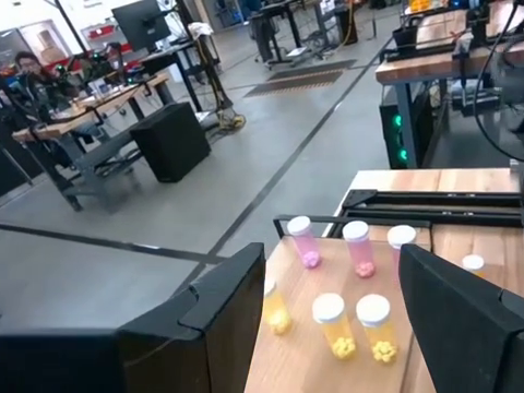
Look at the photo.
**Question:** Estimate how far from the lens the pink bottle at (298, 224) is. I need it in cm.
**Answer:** ~39.8 centimeters.

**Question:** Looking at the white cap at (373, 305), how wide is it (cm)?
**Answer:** ~2.6 centimeters.

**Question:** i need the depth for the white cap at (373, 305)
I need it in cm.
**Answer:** ~27.7 centimeters.

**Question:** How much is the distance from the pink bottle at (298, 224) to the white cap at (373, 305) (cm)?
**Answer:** ~14.7 centimeters.

